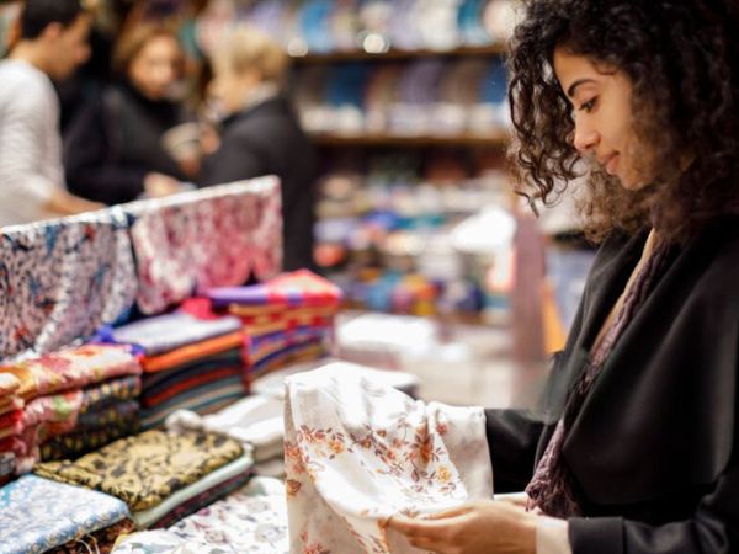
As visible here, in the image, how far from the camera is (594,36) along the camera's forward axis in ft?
3.99

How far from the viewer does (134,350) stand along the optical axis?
6.47ft

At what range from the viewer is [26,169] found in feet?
10.8

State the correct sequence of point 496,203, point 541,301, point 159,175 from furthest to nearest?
point 496,203
point 159,175
point 541,301

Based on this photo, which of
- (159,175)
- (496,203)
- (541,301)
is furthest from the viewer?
(496,203)

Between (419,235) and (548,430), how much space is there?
147 inches

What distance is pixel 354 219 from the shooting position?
534cm

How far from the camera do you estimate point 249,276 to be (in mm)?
2519

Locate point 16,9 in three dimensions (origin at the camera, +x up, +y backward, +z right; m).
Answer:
(1.31, -4.60, -1.72)

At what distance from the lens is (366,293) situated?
207 inches

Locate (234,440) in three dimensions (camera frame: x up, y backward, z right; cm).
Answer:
(-34, -197, -28)

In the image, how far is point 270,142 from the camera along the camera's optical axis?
3.48 metres

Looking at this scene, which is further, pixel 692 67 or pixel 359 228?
pixel 359 228

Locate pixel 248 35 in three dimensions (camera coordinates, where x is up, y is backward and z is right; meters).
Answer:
(0.94, -3.61, -0.47)

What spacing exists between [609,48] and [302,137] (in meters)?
2.52

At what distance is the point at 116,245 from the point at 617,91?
1.26 m

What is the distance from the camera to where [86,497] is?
65.1 inches

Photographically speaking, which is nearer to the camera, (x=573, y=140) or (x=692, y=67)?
(x=692, y=67)

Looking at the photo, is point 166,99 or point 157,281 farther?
point 166,99

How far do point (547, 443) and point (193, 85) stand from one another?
4560mm

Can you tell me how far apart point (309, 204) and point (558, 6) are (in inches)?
97.2

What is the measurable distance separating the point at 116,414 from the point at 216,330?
339mm

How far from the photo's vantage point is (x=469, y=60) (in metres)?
4.94
